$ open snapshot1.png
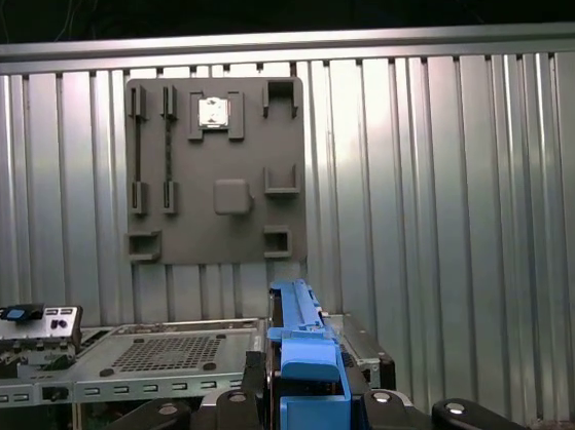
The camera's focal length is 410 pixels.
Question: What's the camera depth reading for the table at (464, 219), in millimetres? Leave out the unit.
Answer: 496

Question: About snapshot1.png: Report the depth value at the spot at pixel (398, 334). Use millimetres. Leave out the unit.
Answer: 490

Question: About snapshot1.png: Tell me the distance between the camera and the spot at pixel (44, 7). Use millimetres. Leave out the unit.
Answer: 1309

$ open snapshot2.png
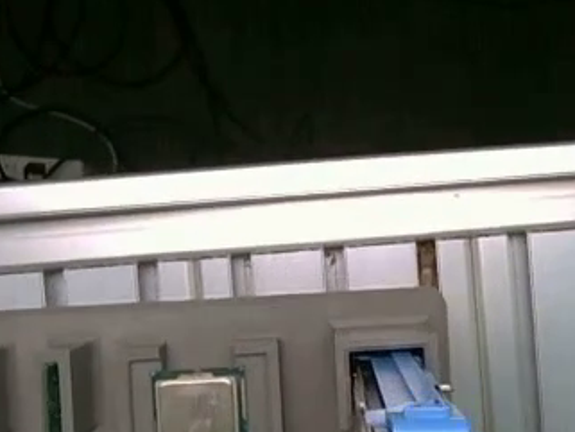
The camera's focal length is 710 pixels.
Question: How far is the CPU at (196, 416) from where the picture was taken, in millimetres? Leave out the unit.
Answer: 286

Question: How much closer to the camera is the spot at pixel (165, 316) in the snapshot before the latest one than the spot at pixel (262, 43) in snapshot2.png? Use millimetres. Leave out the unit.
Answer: 688

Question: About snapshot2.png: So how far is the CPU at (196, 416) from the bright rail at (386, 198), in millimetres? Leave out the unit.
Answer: 119

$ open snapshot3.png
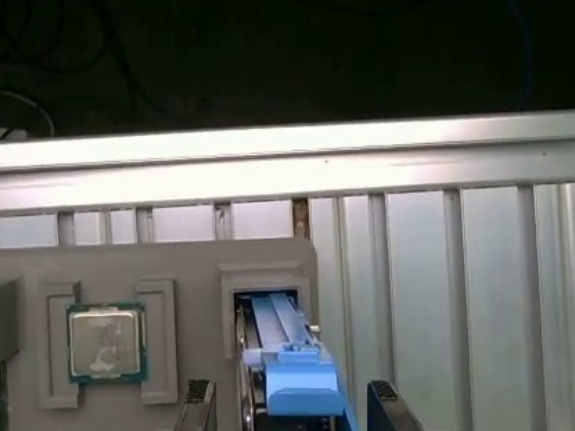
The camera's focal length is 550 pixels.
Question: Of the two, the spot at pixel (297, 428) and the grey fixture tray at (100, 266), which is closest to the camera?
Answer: spot at pixel (297, 428)

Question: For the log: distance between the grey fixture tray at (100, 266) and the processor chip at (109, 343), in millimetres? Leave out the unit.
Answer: 37

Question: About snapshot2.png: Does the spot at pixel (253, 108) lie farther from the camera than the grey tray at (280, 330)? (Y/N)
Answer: Y

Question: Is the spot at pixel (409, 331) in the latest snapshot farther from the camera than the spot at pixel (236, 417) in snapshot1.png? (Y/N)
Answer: Y

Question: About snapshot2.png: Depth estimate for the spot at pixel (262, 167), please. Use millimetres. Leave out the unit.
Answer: 308

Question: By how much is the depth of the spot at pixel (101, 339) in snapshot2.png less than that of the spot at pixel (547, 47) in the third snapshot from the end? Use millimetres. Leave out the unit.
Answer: 203

